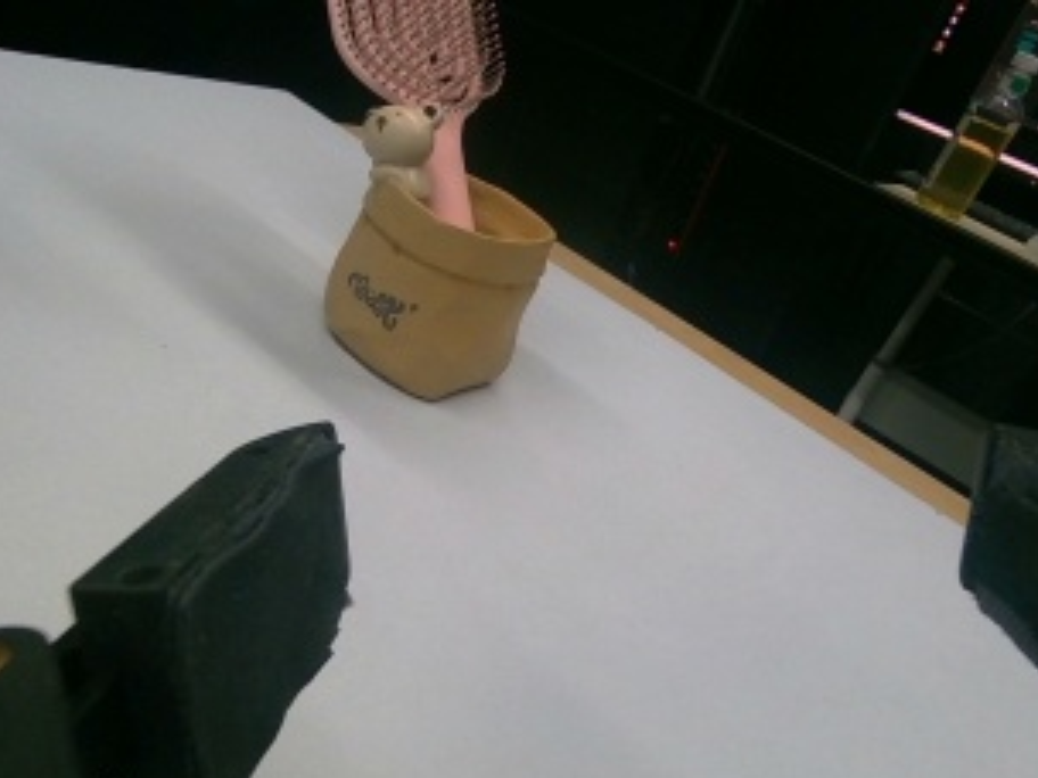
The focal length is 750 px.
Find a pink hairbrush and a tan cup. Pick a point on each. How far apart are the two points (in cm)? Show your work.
Pink hairbrush: at (418, 46), depth ≈ 31.4 cm
Tan cup: at (431, 281), depth ≈ 28.4 cm
Gap across the image ≈ 10.6 cm
Depth gap = 31.4 - 28.4 = 3.0 cm
Total distance = √(gap across the image² + depth gap²) = √(10.6² + 3.0²) = 11.0 cm
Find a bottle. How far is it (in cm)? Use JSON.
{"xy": [991, 124], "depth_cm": 111.7}
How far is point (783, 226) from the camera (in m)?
1.706
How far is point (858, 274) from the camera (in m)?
1.629
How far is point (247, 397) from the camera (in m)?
0.269
